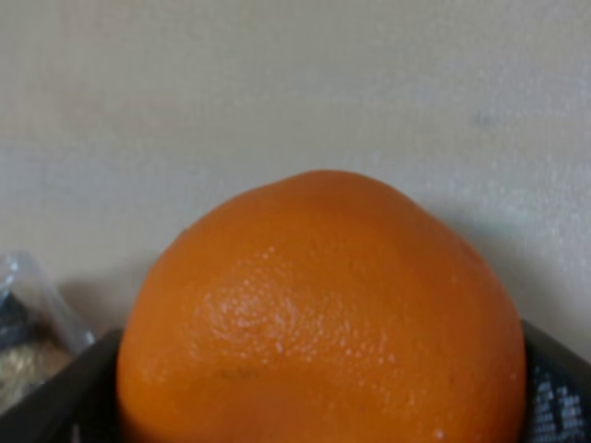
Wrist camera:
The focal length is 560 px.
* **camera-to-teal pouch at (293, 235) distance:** Not found
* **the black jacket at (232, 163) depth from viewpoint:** No black jacket in this image
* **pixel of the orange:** (318, 314)
